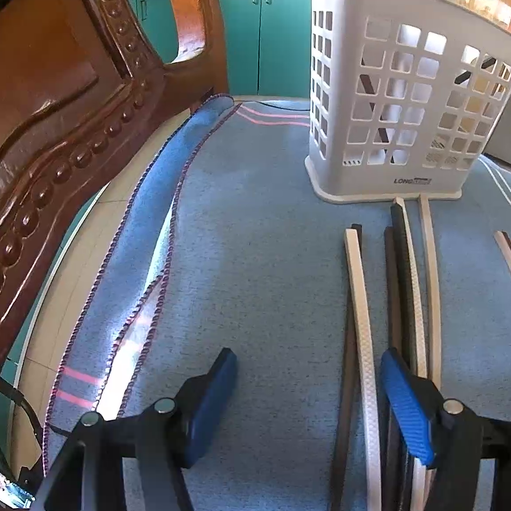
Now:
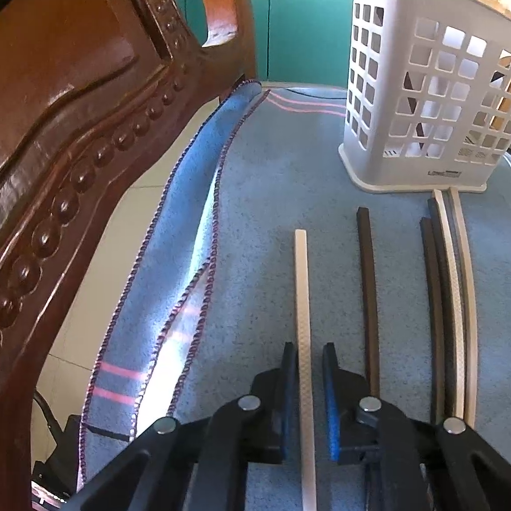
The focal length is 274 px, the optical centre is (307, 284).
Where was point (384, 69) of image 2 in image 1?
[336, 74]
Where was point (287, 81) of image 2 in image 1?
[273, 94]
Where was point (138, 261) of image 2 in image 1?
[100, 273]
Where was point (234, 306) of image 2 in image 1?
[184, 317]
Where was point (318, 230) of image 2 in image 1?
[273, 241]
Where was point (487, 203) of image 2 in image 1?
[461, 210]
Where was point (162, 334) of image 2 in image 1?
[116, 342]
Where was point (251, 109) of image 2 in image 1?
[219, 123]
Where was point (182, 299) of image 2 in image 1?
[136, 310]
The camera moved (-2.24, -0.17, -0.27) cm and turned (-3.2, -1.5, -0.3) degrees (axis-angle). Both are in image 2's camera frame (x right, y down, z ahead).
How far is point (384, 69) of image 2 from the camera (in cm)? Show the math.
Same point in image 1: (336, 74)
Lens distortion: too large to triangulate
Depth by eye ≈ 10.9 cm
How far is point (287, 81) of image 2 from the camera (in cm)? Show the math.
Same point in image 1: (273, 94)
Lens distortion: too large to triangulate
Depth by eye ≈ 115.5 cm
